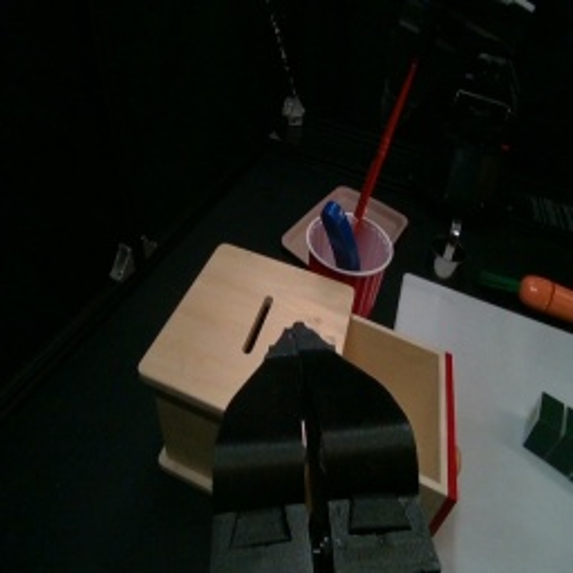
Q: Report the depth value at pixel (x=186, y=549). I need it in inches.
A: 11.5 in
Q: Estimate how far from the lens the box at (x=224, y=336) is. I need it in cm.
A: 29.0 cm
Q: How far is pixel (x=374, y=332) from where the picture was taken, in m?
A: 0.325 m
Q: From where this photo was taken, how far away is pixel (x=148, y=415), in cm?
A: 36.9 cm
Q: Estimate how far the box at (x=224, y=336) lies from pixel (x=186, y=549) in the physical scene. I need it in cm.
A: 14.1 cm
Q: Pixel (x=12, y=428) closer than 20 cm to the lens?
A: No
